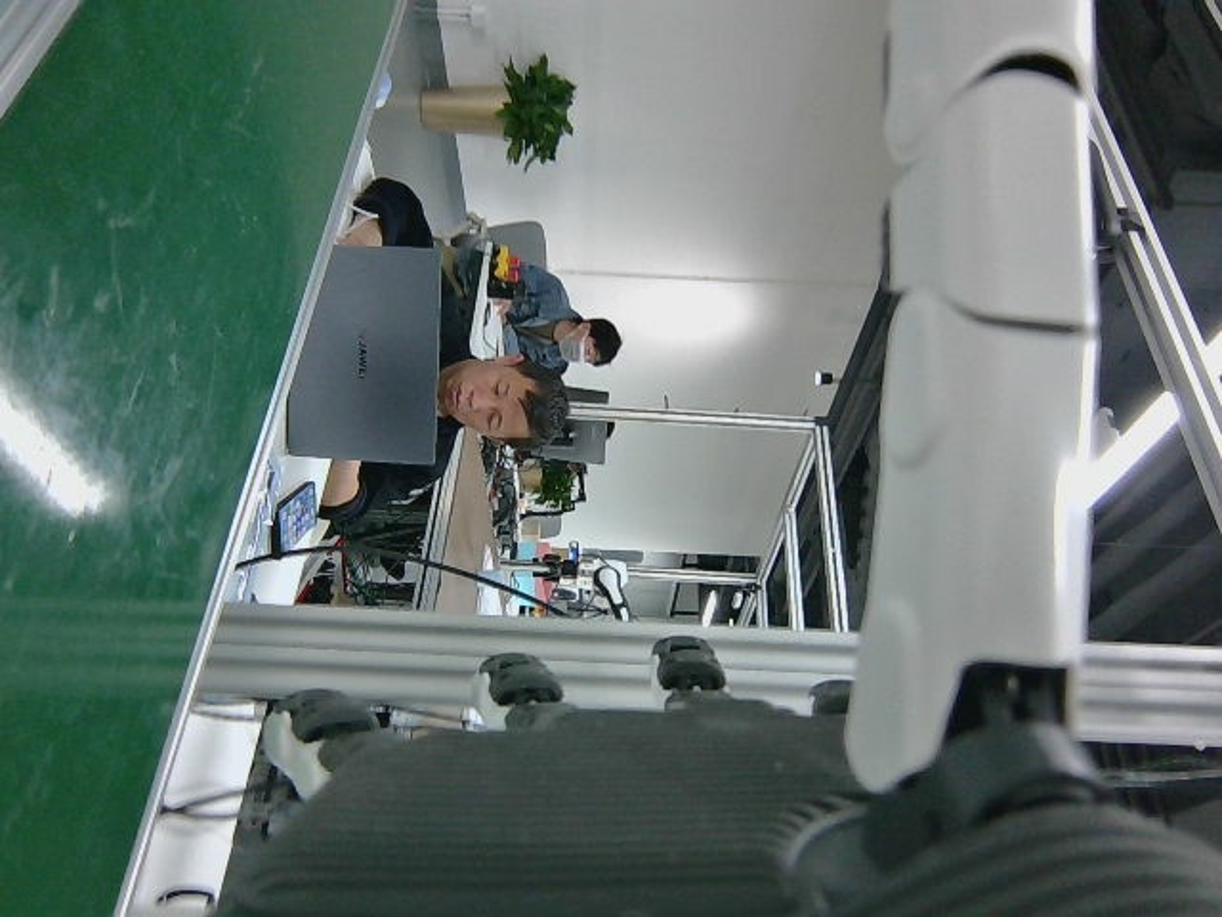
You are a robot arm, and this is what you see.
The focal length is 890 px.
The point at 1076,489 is 9.4 inches above the work surface.
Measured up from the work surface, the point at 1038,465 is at 9.2 inches.
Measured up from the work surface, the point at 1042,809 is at 9.2 inches.
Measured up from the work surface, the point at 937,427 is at 9.0 inches.
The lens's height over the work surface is 7.9 inches.
